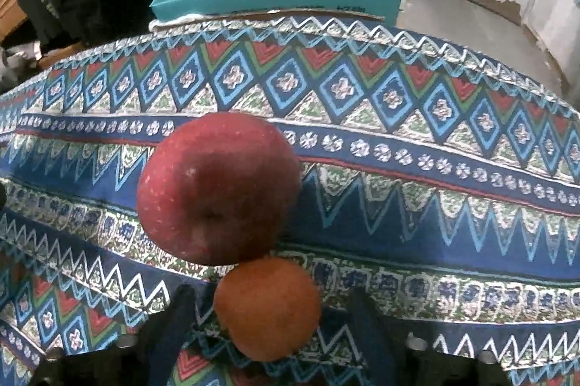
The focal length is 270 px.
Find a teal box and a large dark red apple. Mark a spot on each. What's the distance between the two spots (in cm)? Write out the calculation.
Teal box: pixel (357, 1), depth ~ 24.1 cm
Large dark red apple: pixel (219, 187), depth ~ 9.2 cm
Difference across the image ~ 30.5 cm
Depth difference = 24.1 - 9.2 = 14.9 cm
Straight-line distance = sqrt(difference across the image**2 + depth difference**2) = sqrt(30.5**2 + 14.9**2) = 33.9 cm
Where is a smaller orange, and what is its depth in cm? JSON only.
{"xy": [266, 302], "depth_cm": 9.9}
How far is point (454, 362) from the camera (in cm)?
6.1
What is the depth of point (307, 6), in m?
0.261
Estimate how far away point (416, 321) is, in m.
0.120
